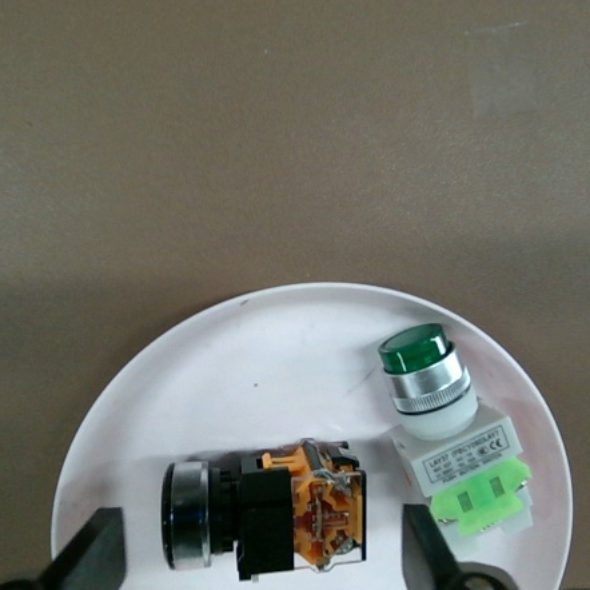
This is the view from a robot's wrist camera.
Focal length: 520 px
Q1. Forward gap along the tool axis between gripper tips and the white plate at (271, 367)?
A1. 2.8 cm.

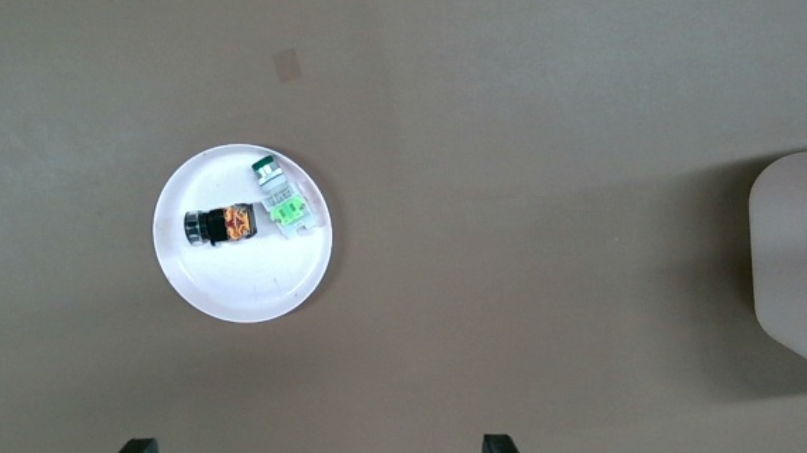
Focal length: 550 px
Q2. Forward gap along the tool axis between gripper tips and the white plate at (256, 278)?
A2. 41.9 cm.

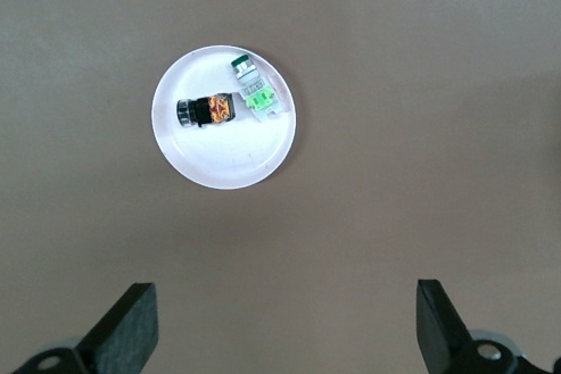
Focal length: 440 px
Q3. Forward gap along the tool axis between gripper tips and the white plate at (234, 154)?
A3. 41.9 cm.

